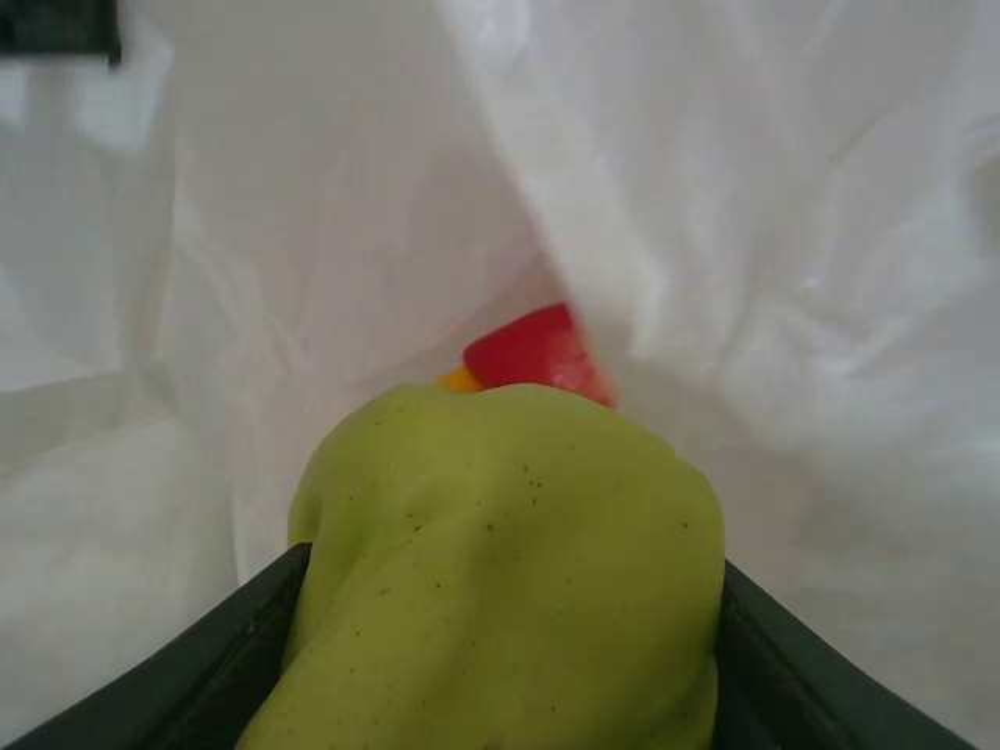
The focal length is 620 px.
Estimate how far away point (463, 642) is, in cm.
6.8
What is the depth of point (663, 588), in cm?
7.5
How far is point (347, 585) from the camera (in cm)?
7.4
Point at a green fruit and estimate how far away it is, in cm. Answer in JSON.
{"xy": [500, 564], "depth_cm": 7.2}
